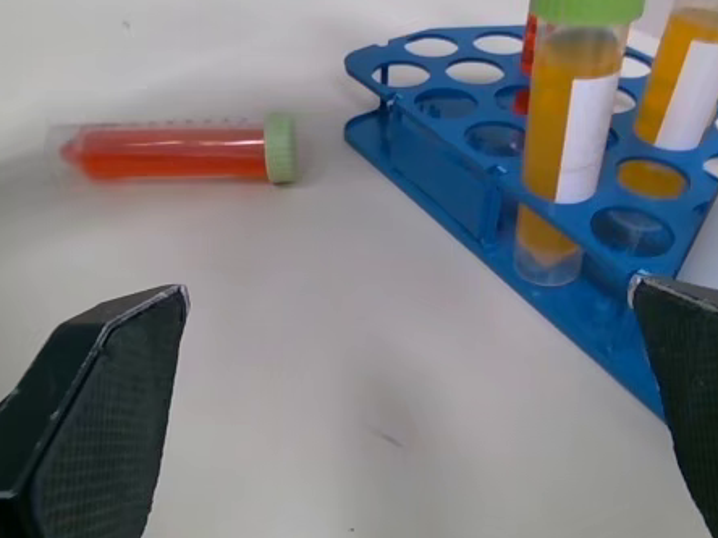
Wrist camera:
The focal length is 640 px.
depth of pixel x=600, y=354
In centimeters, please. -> It's roughly 22.5 centimeters from the lens.
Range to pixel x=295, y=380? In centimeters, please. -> 21.9 centimeters from the camera.
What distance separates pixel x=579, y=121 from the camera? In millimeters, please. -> Maybe 211 millimeters.
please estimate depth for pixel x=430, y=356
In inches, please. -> Looks like 9.0 inches.
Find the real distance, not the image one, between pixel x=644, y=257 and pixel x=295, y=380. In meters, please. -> Somewhere around 0.124 meters.
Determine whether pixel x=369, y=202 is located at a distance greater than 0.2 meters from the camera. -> Yes.
